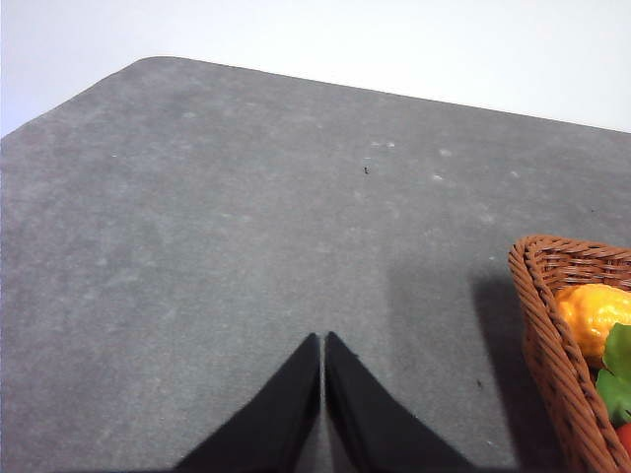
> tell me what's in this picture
a mostly empty dark grey surface with a brown woven basket at the right edge holding yellow-orange, green and red items, and a dark blurry shape at the bottom.
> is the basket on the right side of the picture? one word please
yes
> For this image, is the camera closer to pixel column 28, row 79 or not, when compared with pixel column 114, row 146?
no
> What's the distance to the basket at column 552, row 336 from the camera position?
approximately 21.6 cm
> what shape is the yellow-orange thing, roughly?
rounded and lumpy
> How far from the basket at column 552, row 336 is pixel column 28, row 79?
approximately 87.6 cm
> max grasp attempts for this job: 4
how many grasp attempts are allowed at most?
4 attempts
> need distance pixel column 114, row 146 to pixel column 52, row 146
approximately 5.4 cm
